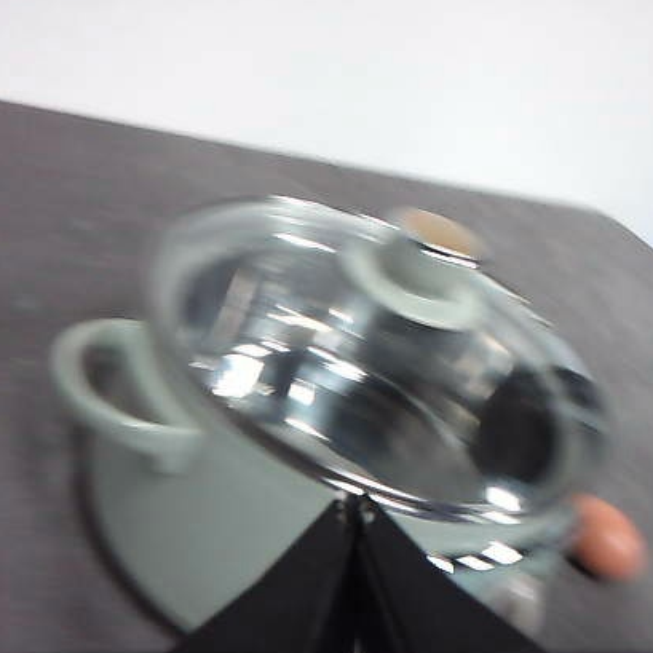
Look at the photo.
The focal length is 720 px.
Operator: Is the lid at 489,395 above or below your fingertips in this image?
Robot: above
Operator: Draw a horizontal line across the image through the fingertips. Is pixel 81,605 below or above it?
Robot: below
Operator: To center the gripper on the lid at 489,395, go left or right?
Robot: right
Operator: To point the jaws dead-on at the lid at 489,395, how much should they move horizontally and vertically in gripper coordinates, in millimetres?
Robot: 81 millimetres right, then 93 millimetres down
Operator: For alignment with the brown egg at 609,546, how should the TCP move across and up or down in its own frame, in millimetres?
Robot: 166 millimetres right, then 201 millimetres down
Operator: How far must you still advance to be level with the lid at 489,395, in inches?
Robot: 11.3 inches
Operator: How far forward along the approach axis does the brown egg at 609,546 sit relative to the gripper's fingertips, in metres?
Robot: 0.289 metres
